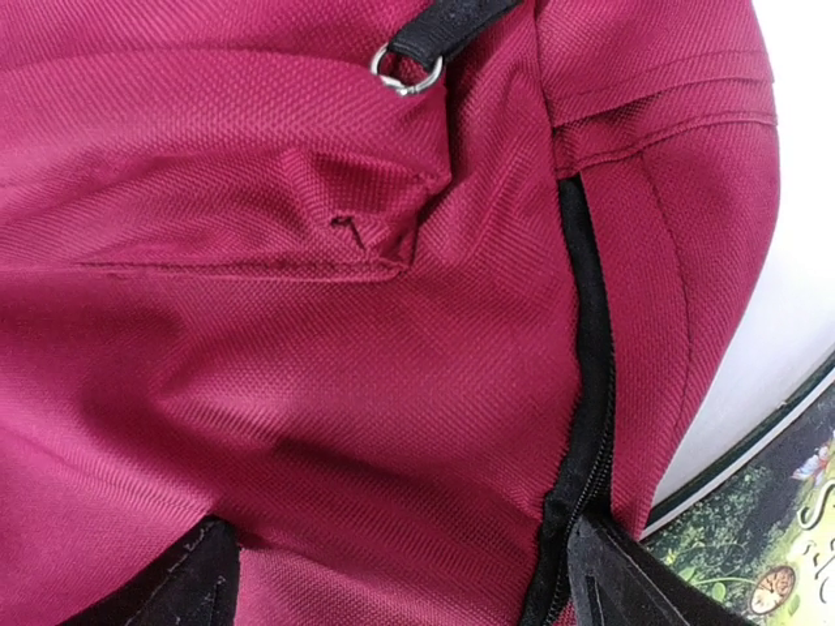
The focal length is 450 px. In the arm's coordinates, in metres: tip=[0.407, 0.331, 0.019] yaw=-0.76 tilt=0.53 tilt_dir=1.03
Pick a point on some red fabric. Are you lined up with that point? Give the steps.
Red fabric: pixel (326, 391)
Spot straight below the gripper: (418, 538)
Error right in the image ≈ -0.018 m
Error up in the image ≈ 0.035 m
Image right, in the arm's axes = (cos(yaw), sin(yaw)) = (cos(-0.76), sin(-0.76)) = (0.725, -0.689)
Image up, in the arm's axes = (-sin(yaw), cos(yaw)) = (0.689, 0.725)
Move = error right * image right + error up * image up = -0.018 * (0.725, -0.689) + 0.035 * (0.689, 0.725) = (0.011, 0.038) m
Target = tip + move = (0.407, 0.331) + (0.011, 0.038) = (0.418, 0.369) m
Distance to move = sqrt(0.011^2 + 0.038^2) = 0.040 m
Lined up (within 0.02 m)? 0.040 >= 0.02, so no
